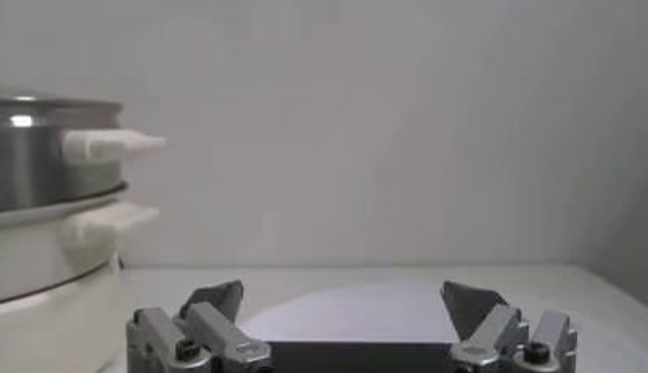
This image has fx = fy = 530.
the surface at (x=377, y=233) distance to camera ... 73.9 cm.
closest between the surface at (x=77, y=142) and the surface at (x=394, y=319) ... The surface at (x=77, y=142).
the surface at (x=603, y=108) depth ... 71.1 cm.
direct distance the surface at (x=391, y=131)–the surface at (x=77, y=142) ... 44.1 cm.
